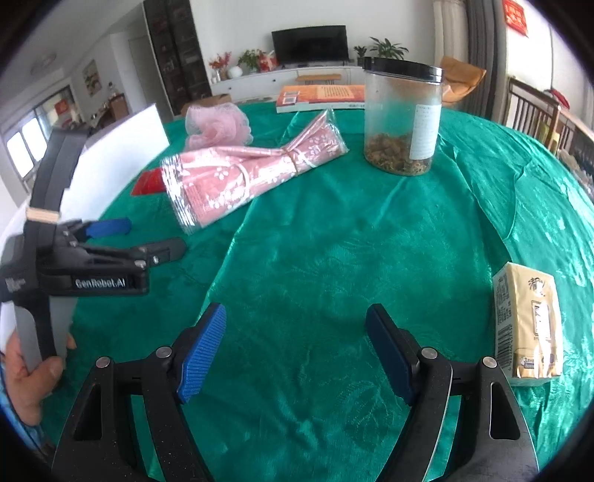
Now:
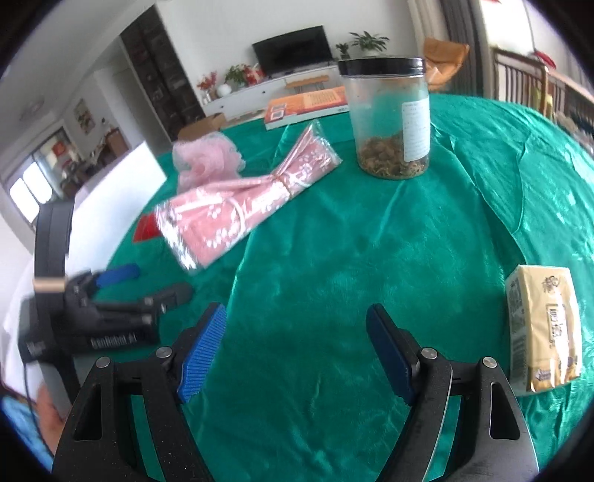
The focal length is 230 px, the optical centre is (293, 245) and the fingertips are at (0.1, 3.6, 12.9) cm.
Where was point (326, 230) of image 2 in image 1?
[328, 208]
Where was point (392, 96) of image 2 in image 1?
[408, 97]
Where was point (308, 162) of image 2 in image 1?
[318, 144]
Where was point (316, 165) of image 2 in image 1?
[324, 149]
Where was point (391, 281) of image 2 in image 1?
[387, 261]
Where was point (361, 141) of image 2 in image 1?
[369, 136]
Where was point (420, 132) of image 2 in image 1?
[428, 134]
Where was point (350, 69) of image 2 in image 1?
[374, 65]
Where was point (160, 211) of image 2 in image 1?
[168, 164]
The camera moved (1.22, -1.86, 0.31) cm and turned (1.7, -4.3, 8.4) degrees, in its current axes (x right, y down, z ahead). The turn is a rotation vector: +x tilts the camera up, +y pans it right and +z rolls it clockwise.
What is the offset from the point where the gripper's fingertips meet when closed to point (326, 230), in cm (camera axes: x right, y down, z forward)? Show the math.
In image 1: (328, 208)
Lens distortion: small
Without the rotation = (328, 208) rotated by (-1.7, 4.3, -8.4) degrees = (340, 208)
Disparity in y = 208 − 230 = -22 px
Pixels from centre = 208 − 245 = -37 px
Depth = (focal length × move down − pixels from centre × move ahead) ÷ disparity = (230 × (-1.86) − (-37) × 0.31) ÷ (-22) = (-427.8 − (-11.47)) ÷ (-22) = -416.33 ÷ (-22) = 18.9 cm
Right of the camera = (x − centre x) × depth ÷ focal length = (326 − 293) × 18.9 ÷ 230 = 2.7 cm
Down from the camera = (y − centre y) × depth ÷ focal length = (230 − 245) × 18.9 ÷ 230 = -1.2 cm
Offset = (right, down, depth) − fingertips = (2.7, -1.2, 18.9) − (0.1, 3.6, 12.9) = (2.6, -4.8, 6.0) cm
Between the fingers? no
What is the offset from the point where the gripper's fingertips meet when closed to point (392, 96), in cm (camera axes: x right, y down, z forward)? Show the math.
In image 1: (408, 97)
Lens distortion: too large to triangulate
Depth ≈ 14.9 cm
Right of the camera ≈ 8.2 cm
Down from the camera ≈ -12.5 cm
Offset = (right, down, depth) − fingertips = (8.2, -12.5, 14.9) − (0.1, 3.6, 12.9) = (8.1, -16.1, 2.0) cm
Between the fingers? no
